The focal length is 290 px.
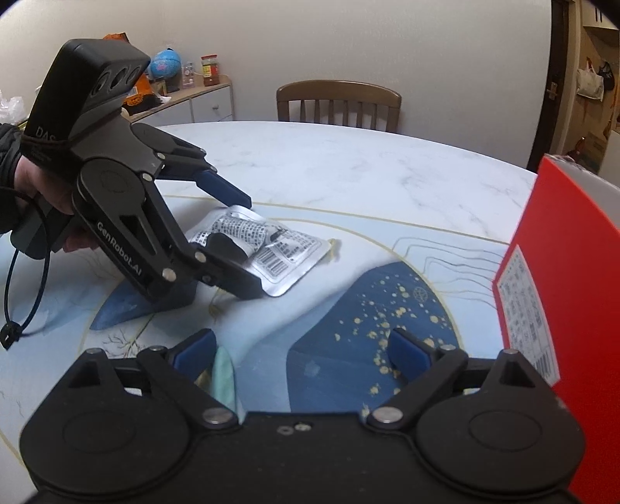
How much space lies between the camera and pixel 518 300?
14.2 cm

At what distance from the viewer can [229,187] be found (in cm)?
24.0

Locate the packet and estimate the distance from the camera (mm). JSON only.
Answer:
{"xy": [286, 252], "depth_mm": 215}

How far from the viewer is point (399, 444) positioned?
4.5 cm

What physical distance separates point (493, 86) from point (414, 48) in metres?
0.332

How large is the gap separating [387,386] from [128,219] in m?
0.157

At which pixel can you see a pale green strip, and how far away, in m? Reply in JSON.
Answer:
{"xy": [224, 380], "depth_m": 0.123}

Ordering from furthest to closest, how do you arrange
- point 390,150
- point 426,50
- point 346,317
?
point 426,50
point 390,150
point 346,317

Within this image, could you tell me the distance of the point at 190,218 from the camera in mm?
259

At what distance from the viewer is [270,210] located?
0.264 meters

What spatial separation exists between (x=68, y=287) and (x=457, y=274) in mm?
324

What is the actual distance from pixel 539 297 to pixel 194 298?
21.4cm

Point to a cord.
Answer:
(44, 279)

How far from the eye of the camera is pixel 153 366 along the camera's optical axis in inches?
2.96

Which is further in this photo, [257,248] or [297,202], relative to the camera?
[297,202]

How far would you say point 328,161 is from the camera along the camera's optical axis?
352 millimetres

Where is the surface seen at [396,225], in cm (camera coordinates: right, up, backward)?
(8.4, 3.5, -24.7)

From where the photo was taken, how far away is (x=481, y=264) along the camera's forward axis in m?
0.208

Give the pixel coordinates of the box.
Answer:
(561, 252)

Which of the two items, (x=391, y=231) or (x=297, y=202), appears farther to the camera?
(x=297, y=202)

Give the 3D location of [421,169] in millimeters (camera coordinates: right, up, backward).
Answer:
(156, 126, -344)
